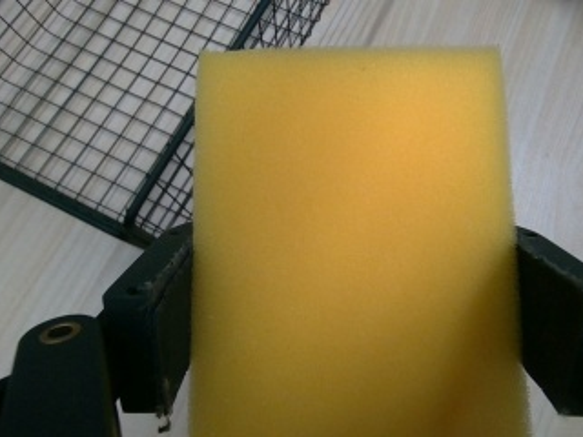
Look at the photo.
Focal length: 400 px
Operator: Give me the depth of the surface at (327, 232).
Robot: 8.1 cm
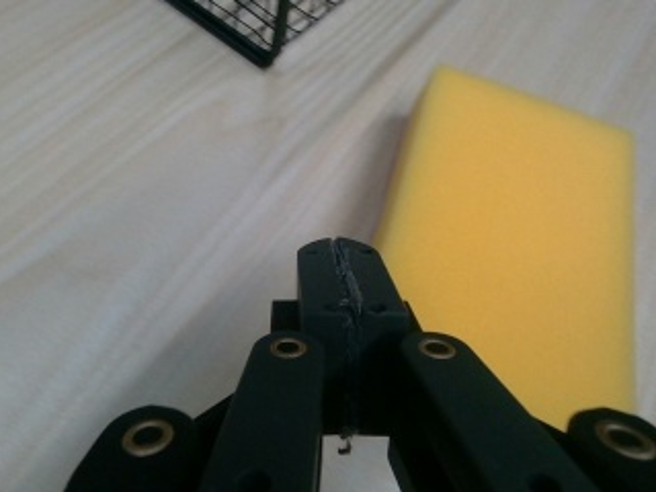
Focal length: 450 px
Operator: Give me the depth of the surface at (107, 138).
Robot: 14.9 cm
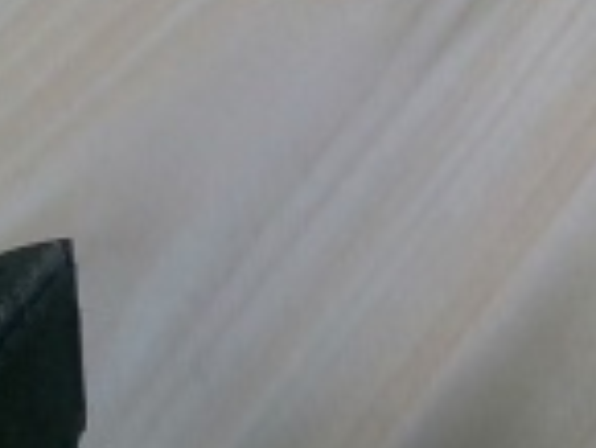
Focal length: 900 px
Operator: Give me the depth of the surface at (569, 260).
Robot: 14.7 cm
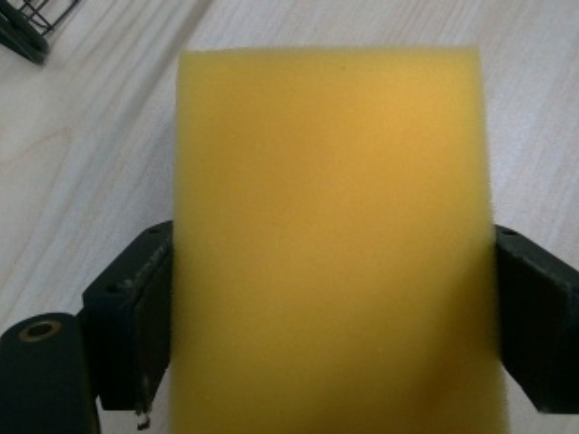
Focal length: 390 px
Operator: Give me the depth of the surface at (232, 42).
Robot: 13.0 cm
